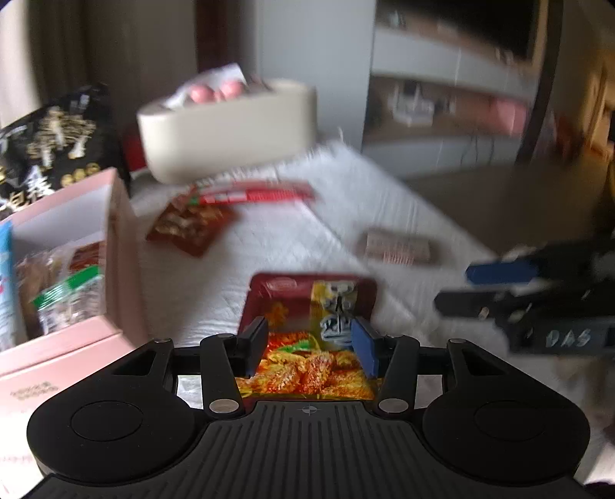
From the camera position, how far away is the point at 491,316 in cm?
12.4

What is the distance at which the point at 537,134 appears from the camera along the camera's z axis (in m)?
1.742

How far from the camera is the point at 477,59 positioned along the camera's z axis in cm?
106.7

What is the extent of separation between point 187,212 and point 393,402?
10.12 inches

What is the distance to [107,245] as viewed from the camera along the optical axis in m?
0.158

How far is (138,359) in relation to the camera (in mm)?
73

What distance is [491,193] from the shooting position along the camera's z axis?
1408mm

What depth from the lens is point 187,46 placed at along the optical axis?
22.52 inches

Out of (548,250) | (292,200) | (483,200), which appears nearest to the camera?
(548,250)

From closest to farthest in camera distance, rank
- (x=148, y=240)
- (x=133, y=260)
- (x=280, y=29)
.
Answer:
(x=133, y=260)
(x=148, y=240)
(x=280, y=29)

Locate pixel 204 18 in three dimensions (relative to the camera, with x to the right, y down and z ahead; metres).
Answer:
(-0.393, -0.894, 0.760)

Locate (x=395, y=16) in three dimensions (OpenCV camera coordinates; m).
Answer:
(0.381, -1.037, 0.889)

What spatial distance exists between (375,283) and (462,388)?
15.9cm

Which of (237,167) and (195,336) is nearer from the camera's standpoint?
(195,336)

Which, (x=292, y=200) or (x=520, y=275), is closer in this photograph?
(x=520, y=275)

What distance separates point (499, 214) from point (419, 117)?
704 mm

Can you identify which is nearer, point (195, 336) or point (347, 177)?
point (195, 336)

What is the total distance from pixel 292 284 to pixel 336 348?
6.2cm

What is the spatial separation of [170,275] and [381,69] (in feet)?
3.704

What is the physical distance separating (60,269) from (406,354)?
0.275 m

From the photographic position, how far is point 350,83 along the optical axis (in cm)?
94.6

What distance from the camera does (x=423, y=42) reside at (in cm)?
92.0

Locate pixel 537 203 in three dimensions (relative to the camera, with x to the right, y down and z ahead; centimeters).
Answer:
(148.1, -33.2, 139.9)
